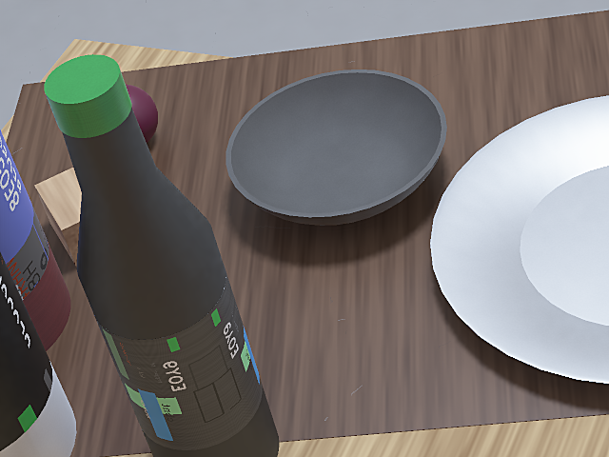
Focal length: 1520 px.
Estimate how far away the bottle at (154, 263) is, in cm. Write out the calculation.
True size: about 5.8 cm
Endpoints: (83, 287), (216, 244)
Size in the image = sqrt((216 - 83)^2 + (287 - 244)^2) = 140 px
Depth = focal length * true size / size in the image = 1520 * 5.8 / 140 = 63.0 cm
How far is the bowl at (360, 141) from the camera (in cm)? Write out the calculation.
True size: about 12.3 cm
Endpoints: (230, 177), (445, 118)
Size in the image = sqrt((445 - 230)^2 + (177 - 118)^2) = 223 px
Depth = focal length * true size / size in the image = 1520 * 12.3 / 223 = 83.8 cm
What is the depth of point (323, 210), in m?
0.843
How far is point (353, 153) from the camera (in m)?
0.873
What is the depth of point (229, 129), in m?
0.918
